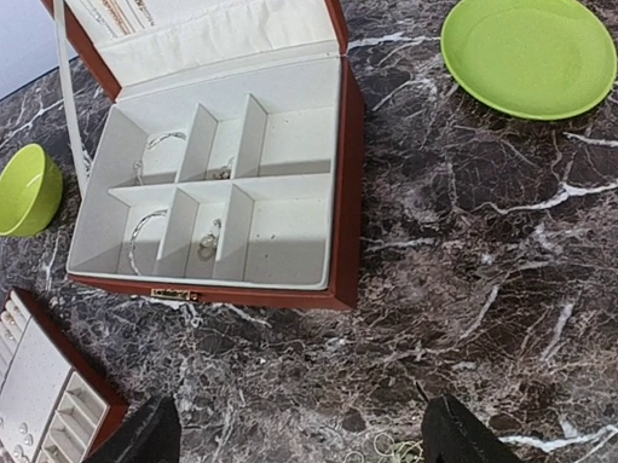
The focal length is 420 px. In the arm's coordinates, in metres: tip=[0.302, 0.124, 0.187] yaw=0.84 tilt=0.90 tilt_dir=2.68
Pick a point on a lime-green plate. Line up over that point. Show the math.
Lime-green plate: at (524, 47)
Going straight down, the gripper lands at: (392, 390)
Offset right in the picture ≈ 0.142 m
Offset up in the picture ≈ 0.249 m
Picture right, in the arm's axes = (cos(yaw), sin(yaw)) = (cos(0.84), sin(0.84)) = (0.667, 0.745)
Picture up, in the arm's axes = (-sin(yaw), cos(yaw)) = (-0.745, 0.667)
Move = offset right × picture right + offset up × picture up = 0.142 × (0.667, 0.745) + 0.249 × (-0.745, 0.667) = (-0.091, 0.272) m
Goal = tip + move = (0.302, 0.124) + (-0.091, 0.272) = (0.211, 0.396) m
Length of the move = √((-0.091)² + 0.272²) = 0.287 m
Already lined up (within 0.02 m)? 0.287 ≥ 0.02, so no
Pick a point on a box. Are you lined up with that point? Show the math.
Box: at (207, 23)
Going straight down, the gripper lands at: (392, 390)
Offset right in the picture ≈ -0.103 m
Offset up in the picture ≈ 0.263 m
Picture right, in the arm's axes = (cos(yaw), sin(yaw)) = (cos(0.84), sin(0.84)) = (0.667, 0.745)
Picture up, in the arm's axes = (-sin(yaw), cos(yaw)) = (-0.745, 0.667)
Move = offset right × picture right + offset up × picture up = -0.103 × (0.667, 0.745) + 0.263 × (-0.745, 0.667) = (-0.265, 0.099) m
Goal = tip + move = (0.302, 0.124) + (-0.265, 0.099) = (0.037, 0.223) m
Length of the move = √((-0.265)² + 0.099²) = 0.283 m
Lined up (within 0.02 m)? 0.283 ≥ 0.02, so no
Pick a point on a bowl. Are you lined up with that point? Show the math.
Bowl: at (40, 201)
Going straight down, the gripper lands at: (392, 390)
Offset right in the picture ≈ -0.341 m
Offset up in the picture ≈ 0.172 m
Picture right, in the arm's axes = (cos(yaw), sin(yaw)) = (cos(0.84), sin(0.84)) = (0.667, 0.745)
Picture up, in the arm's axes = (-sin(yaw), cos(yaw)) = (-0.745, 0.667)
Move = offset right × picture right + offset up × picture up = -0.341 × (0.667, 0.745) + 0.172 × (-0.745, 0.667) = (-0.356, -0.139) m
Goal = tip + move = (0.302, 0.124) + (-0.356, -0.139) = (-0.054, -0.015) m
Length of the move = √((-0.356)² + (-0.139)²) = 0.382 m
Lined up (within 0.02 m)? 0.382 ≥ 0.02, so no
